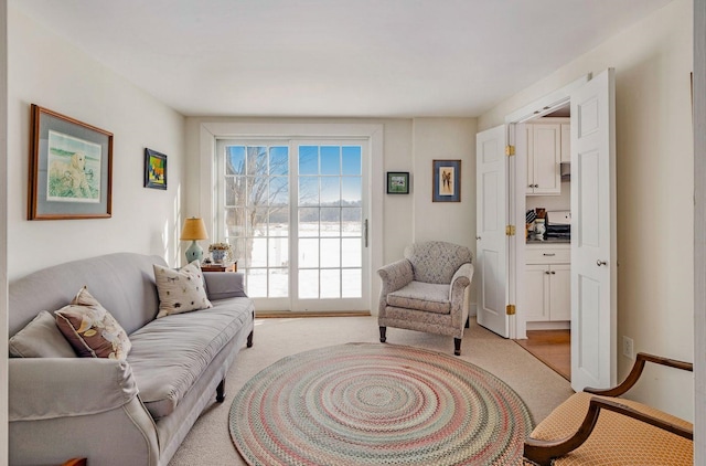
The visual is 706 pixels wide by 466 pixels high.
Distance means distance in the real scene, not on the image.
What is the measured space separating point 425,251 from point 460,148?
4.24 ft

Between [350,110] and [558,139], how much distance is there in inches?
87.0

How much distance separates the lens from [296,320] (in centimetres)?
403

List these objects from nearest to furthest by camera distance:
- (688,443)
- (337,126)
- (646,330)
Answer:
1. (688,443)
2. (646,330)
3. (337,126)

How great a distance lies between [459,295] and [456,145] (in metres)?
1.91

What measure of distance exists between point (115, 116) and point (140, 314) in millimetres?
1548

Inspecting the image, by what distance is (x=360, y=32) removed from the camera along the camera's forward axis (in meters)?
2.15

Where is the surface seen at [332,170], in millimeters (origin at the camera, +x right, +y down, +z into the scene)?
(-243, -743, 4262)

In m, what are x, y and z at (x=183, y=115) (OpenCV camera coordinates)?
(-1.90, -1.32, 4.02)

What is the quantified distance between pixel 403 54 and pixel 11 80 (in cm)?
225

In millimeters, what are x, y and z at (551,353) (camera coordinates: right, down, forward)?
(1705, 1040, 3080)

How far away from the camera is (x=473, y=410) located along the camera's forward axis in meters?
2.19

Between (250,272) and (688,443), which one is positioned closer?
(688,443)

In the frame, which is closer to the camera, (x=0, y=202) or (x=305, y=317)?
(x=0, y=202)

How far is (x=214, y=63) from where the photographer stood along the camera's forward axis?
2598mm

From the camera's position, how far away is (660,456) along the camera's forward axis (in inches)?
45.4

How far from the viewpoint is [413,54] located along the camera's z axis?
2.46 metres

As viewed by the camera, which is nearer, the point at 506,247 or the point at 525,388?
the point at 525,388

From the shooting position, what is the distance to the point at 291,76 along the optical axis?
283 cm

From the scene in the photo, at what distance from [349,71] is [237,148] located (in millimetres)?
2009

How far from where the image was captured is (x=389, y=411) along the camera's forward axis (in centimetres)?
218

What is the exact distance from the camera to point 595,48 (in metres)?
2.39

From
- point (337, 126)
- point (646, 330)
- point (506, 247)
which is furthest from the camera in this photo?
point (337, 126)
